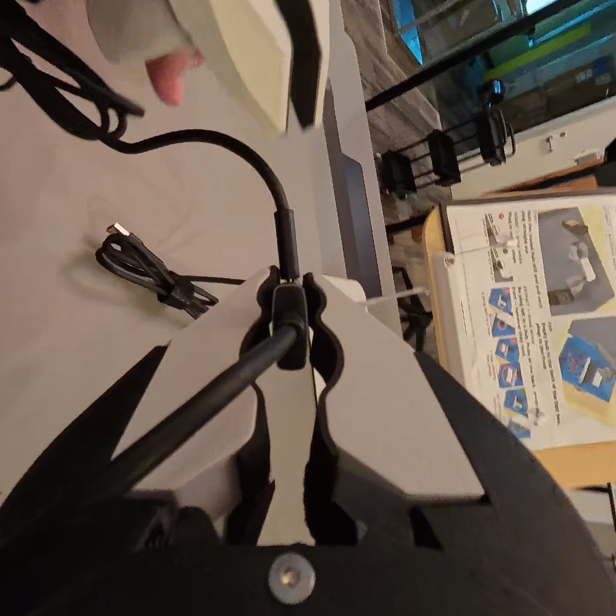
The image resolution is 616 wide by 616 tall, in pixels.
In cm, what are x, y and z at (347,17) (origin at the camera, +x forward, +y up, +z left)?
(261.6, 192.4, -25.0)

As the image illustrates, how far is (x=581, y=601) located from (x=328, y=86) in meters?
0.737

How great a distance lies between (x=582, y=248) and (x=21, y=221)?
55.7 centimetres

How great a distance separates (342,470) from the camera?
0.069 meters

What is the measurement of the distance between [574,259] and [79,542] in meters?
0.543

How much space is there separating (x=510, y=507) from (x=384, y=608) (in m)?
0.029

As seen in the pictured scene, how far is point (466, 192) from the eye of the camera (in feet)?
13.151

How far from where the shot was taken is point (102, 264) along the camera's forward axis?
283 millimetres

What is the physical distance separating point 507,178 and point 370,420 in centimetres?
436.3

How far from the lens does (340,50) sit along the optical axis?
2.393 feet

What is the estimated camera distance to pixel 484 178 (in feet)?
12.853

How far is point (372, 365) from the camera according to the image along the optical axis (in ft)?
0.298

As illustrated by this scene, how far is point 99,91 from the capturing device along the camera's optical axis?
167 millimetres

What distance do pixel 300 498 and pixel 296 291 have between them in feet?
1.287

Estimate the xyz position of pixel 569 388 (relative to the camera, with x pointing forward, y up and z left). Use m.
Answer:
(0.450, -0.092, -0.293)

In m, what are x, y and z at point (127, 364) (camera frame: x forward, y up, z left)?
(0.295, -0.045, 0.142)

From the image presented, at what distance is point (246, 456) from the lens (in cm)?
6.9

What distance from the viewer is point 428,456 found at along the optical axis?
0.070m
